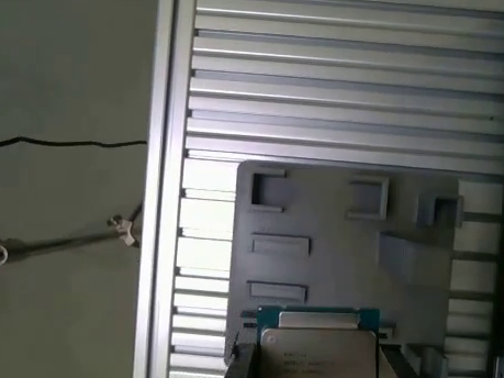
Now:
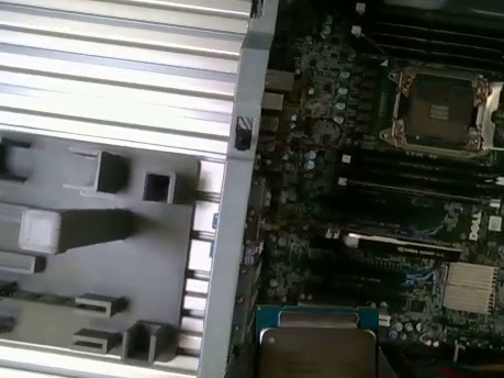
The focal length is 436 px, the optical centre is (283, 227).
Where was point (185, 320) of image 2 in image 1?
[448, 340]
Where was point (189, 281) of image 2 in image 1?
[451, 302]
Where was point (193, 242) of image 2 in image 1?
[454, 262]
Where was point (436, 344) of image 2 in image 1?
out of view
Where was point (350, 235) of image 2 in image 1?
out of view
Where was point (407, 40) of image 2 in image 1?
out of view
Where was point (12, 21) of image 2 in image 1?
[263, 51]
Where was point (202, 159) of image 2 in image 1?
[462, 180]
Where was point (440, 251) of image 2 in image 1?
out of view
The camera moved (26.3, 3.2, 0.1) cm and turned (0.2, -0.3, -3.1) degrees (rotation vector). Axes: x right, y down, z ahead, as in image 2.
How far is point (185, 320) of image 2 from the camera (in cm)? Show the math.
Match in image 1: (448, 340)
Lens distortion: small
With the camera's turn undone = (448, 340) rotated by (-0.2, 0.3, 3.1) degrees = (444, 351)
Disparity in x = 444 − 185 = 259 px
Pixels from centre = 444 − 283 = 161 px
Depth = (focal length × move right − pixels from centre × move ahead) / disparity = (436 × 26.3 − 161 × 0.1) / 259 = (11466.8 − 16.1) / 259 = 11450.7 / 259 = 44.2 cm
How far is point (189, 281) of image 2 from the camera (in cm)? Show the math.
Match in image 1: (451, 302)
Lens distortion: small
With the camera's turn undone = (451, 302) rotated by (-0.2, 0.3, 3.1) degrees = (449, 313)
Disparity in x = 449 − 189 = 260 px
Pixels from centre = 449 − 283 = 166 px
Depth = (focal length × move right − pixels from centre × move ahead) / disparity = (436 × 26.3 − 166 × 0.1) / 260 = (11466.8 − 16.6) / 260 = 11450.2 / 260 = 44.0 cm
